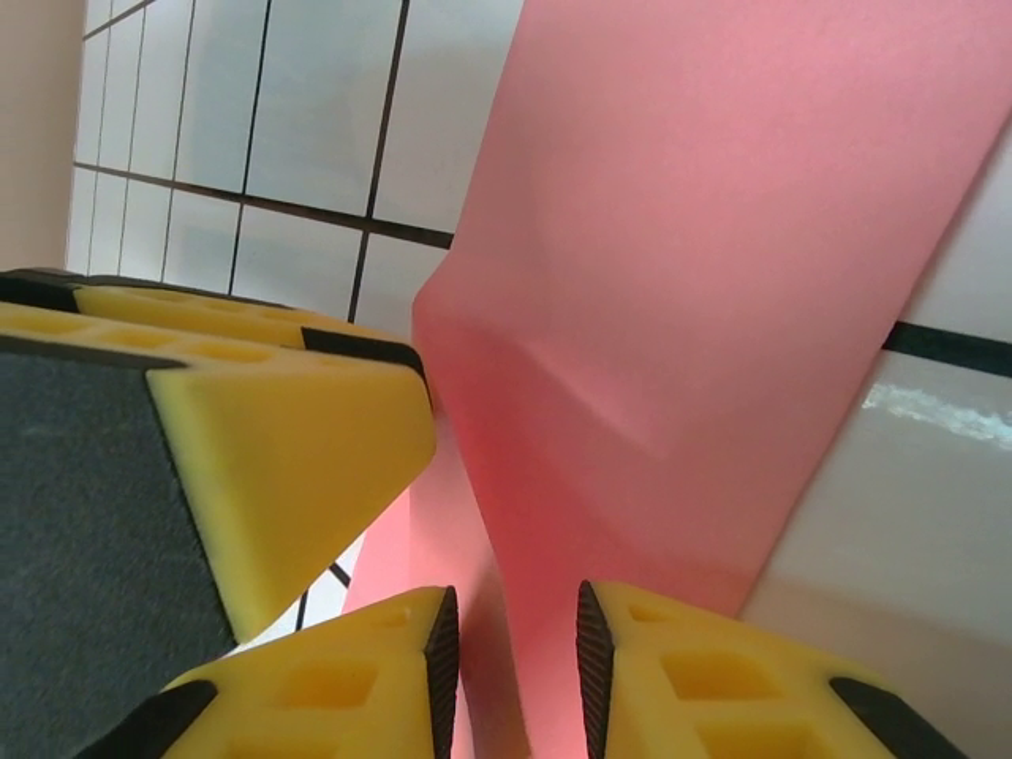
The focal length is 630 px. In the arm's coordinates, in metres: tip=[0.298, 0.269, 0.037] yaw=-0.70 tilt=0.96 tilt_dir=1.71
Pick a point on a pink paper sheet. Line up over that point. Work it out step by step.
Pink paper sheet: pixel (718, 185)
Where the gripper would land: (624, 590)
Offset right in the picture ≈ 0.024 m
Offset up in the picture ≈ 0.066 m
Picture right, in the arm's axes = (cos(yaw), sin(yaw)) = (cos(-0.70), sin(-0.70)) = (0.765, -0.644)
Picture up, in the arm's axes = (-sin(yaw), cos(yaw)) = (0.644, 0.765)
Move = offset right × picture right + offset up × picture up = 0.024 × (0.765, -0.644) + 0.066 × (0.644, 0.765) = (0.061, 0.035) m
Goal = tip + move = (0.298, 0.269) + (0.061, 0.035) = (0.359, 0.304) m
Length of the move = √(0.061² + 0.035²) = 0.070 m
Lined up to begin with (within 0.02 m)? 0.070 ≥ 0.02, so no
